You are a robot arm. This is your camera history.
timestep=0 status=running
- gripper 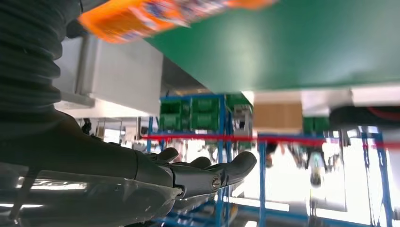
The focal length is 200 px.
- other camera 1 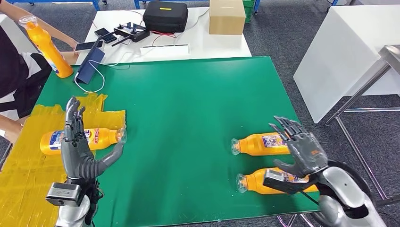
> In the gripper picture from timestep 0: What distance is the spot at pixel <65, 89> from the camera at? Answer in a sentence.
It's about 1049 millimeters away.
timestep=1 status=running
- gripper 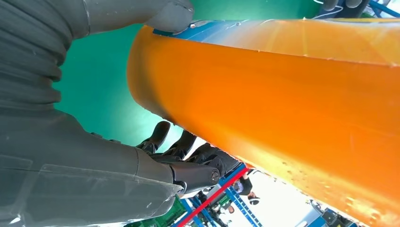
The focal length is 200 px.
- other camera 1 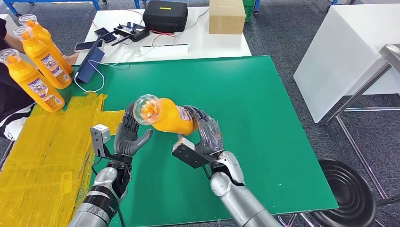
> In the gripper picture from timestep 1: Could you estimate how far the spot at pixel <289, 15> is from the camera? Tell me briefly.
About 559 millimeters.
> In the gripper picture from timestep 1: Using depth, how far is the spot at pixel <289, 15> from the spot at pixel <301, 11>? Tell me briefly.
Somewhere around 54 millimeters.
